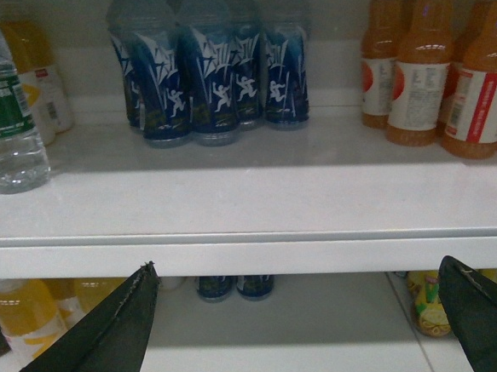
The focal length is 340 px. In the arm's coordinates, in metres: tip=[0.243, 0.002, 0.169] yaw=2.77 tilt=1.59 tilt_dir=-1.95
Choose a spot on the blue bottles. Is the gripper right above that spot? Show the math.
Blue bottles: at (210, 71)
Where the gripper would land: below the image
Error right in the image ≈ -0.072 m
Error up in the image ≈ 0.369 m
Image right, in the arm's axes = (cos(yaw), sin(yaw)) = (cos(2.77), sin(2.77)) = (-0.932, 0.363)
Image up, in the arm's axes = (-sin(yaw), cos(yaw)) = (-0.363, -0.932)
Move = error right × image right + error up × image up = -0.072 × (-0.932, 0.363) + 0.369 × (-0.363, -0.932) = (-0.067, -0.370) m
Target = tip + move = (0.243, 0.002) + (-0.067, -0.370) = (0.176, -0.368) m
Length of the move = √((-0.067)² + (-0.370)²) = 0.376 m
Lined up (within 0.02 m)? 0.376 ≥ 0.02, so no
